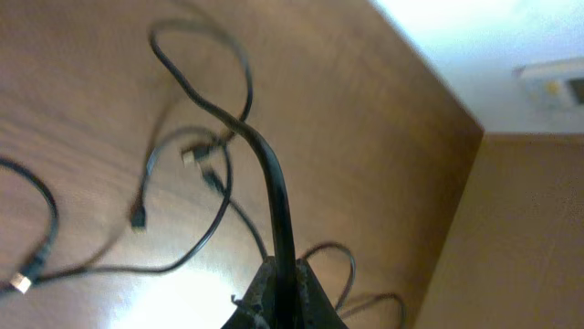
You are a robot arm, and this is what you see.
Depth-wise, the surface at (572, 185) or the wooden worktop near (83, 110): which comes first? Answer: The wooden worktop near (83, 110)
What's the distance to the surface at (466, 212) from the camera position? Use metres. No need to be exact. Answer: ~0.69 metres
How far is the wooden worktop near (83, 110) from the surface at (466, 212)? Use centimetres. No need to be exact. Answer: ~76 centimetres
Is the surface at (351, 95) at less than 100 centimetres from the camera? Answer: Yes
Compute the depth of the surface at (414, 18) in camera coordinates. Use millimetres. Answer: ~497 millimetres
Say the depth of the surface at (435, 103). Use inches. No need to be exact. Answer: ~25 inches
